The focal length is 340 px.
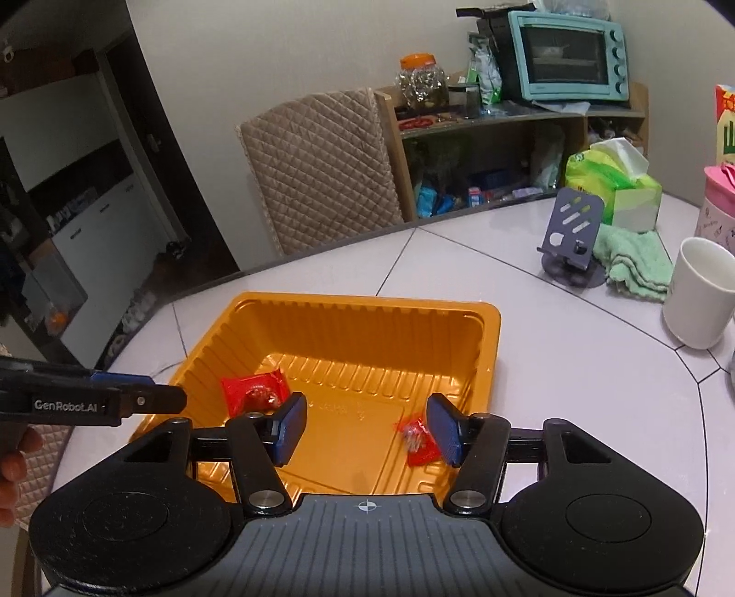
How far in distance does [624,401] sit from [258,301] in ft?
1.203

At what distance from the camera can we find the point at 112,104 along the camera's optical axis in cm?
184.5

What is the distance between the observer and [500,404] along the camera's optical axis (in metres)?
0.266

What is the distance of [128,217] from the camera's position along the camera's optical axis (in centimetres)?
219.3

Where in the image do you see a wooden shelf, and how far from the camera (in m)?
(506,152), 1.155 m

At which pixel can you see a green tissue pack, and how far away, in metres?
(611, 188), 0.335 metres

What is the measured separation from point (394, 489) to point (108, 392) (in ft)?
0.666

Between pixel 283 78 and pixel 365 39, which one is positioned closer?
pixel 365 39

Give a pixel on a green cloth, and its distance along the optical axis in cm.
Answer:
[634,262], 28.7 cm

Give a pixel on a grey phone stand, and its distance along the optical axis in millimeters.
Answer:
(572, 230), 314 millimeters

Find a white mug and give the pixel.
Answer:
[698,294]

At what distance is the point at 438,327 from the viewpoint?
0.908 ft

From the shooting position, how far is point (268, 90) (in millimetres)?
981

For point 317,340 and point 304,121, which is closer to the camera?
point 317,340

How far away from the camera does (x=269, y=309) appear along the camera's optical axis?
349mm

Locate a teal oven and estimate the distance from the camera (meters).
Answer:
[570, 55], 0.696 meters

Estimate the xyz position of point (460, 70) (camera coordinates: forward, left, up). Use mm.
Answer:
(955, -329, 875)

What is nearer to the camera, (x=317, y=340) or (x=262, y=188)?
(x=317, y=340)

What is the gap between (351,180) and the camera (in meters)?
1.008

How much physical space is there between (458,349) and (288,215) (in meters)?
0.923

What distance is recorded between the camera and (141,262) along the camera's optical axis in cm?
233.4

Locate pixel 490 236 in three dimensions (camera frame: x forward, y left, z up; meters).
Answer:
(0.447, -0.170, 0.113)

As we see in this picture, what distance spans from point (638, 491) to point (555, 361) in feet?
0.849
